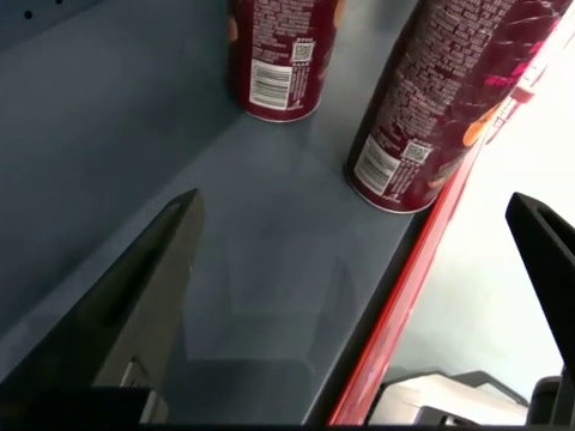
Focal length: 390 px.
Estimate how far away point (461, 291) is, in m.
1.304
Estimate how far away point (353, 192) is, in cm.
25.5
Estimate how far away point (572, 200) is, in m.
1.458
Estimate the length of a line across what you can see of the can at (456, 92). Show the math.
Actual size ≈ 5.6 cm
Edge pixels: (392, 50), (492, 116)
Apparent size = √((492 - 392)² + (116 - 50)²) = 120 px
